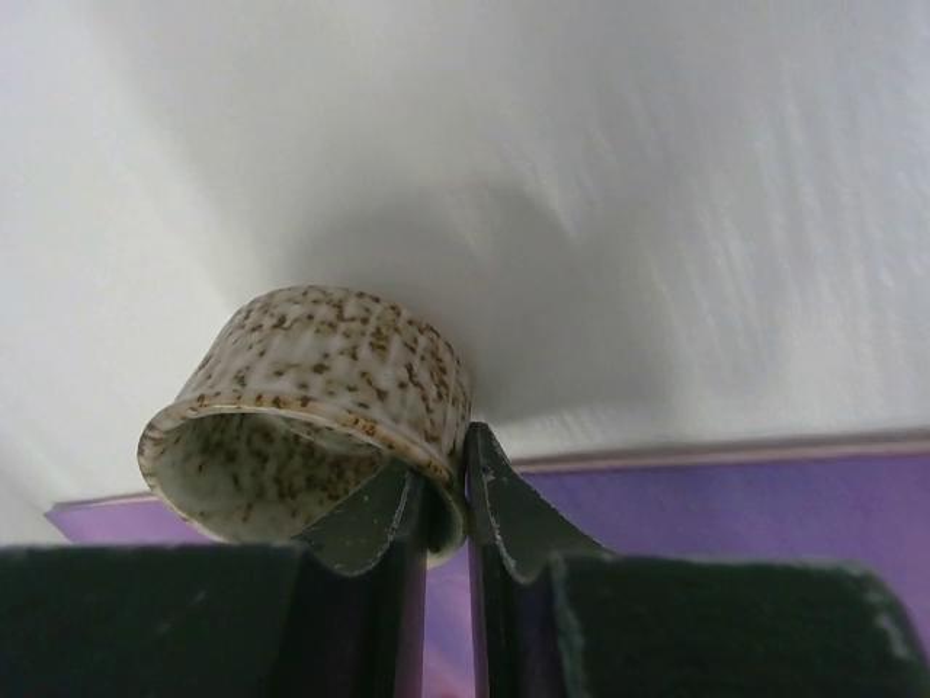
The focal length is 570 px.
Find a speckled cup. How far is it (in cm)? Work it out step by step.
Pixel: (324, 384)
Edge pixels: (175, 401), (462, 435)
Size in the image = sqrt((462 - 175)^2 + (435 - 401)^2) = 289 px
Actual size: about 5.7 cm
Depth = focal length * actual size / size in the image = 570 * 5.7 / 289 = 11.2 cm
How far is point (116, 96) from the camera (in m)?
0.143
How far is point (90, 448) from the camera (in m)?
0.282
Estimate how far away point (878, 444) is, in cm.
10.9
